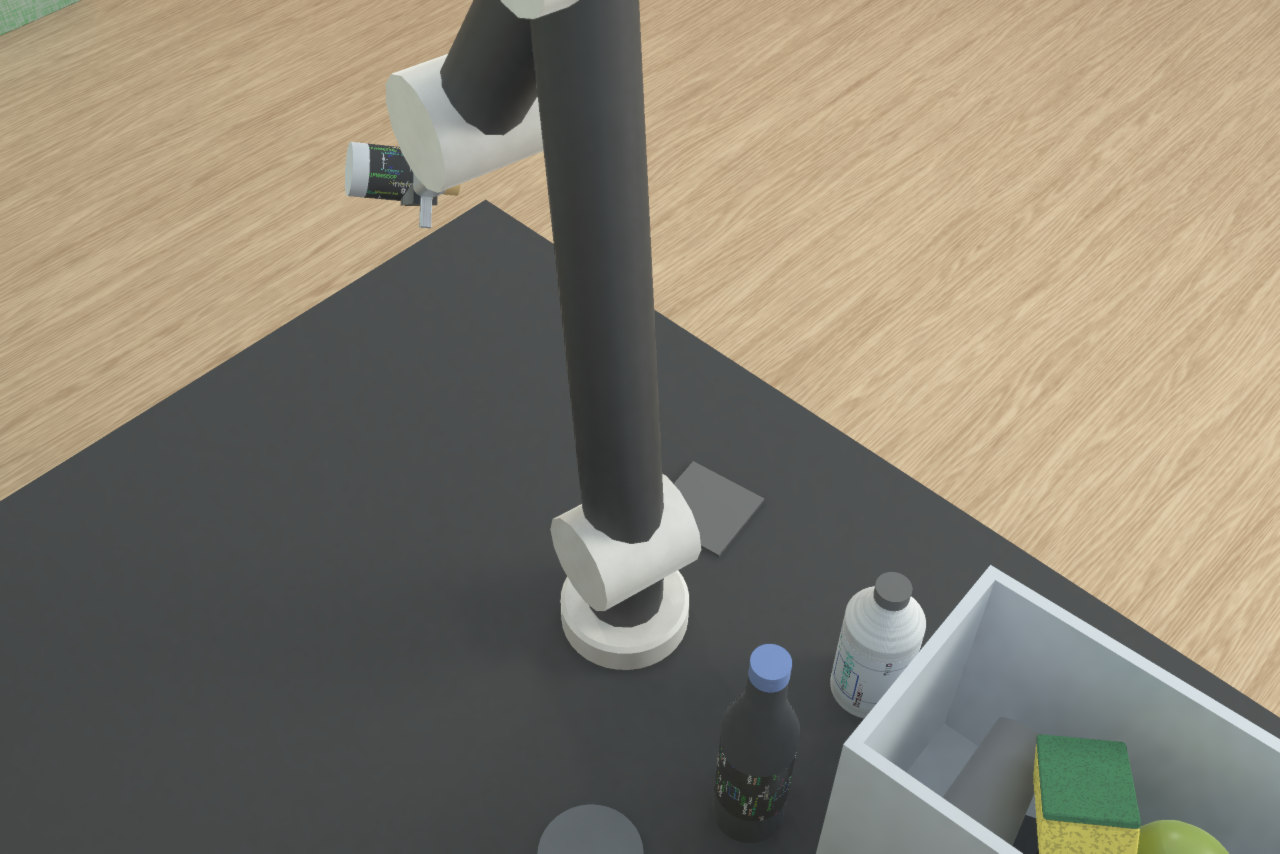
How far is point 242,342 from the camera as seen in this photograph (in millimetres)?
2409

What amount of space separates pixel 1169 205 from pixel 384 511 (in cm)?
192.2

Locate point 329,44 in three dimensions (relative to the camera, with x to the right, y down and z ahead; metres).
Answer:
(-0.681, -0.839, 3.023)

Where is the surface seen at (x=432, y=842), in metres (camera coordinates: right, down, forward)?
(-0.171, 0.342, 1.134)

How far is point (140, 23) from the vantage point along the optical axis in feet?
10.066

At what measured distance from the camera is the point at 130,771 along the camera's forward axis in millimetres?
1172

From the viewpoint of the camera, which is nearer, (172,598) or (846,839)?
(846,839)

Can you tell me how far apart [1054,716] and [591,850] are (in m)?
0.389

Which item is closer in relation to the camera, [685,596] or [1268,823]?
[1268,823]

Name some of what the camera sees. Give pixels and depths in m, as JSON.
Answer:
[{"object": "cup", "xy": [998, 779], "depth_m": 1.019}, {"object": "bottle", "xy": [876, 642], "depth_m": 1.135}]

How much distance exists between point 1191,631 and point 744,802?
3.939 ft

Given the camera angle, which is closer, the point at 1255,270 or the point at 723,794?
the point at 723,794

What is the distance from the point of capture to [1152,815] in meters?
1.090

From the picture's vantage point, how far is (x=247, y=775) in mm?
1171

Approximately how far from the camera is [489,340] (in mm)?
1522

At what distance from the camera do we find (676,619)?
124.0 cm

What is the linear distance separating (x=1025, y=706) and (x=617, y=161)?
561 millimetres

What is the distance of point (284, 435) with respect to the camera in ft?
4.678
